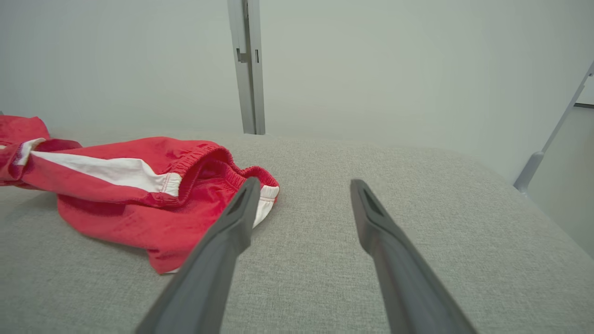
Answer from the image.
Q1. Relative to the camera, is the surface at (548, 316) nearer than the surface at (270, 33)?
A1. Yes

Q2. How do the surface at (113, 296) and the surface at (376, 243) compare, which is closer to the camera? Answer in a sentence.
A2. In the comparison between the surface at (113, 296) and the surface at (376, 243), the closer to the camera is the surface at (376, 243).

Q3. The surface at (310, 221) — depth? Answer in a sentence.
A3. The camera is separated from the surface at (310, 221) by 258 mm.

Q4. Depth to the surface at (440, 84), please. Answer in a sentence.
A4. The camera is separated from the surface at (440, 84) by 659 mm.

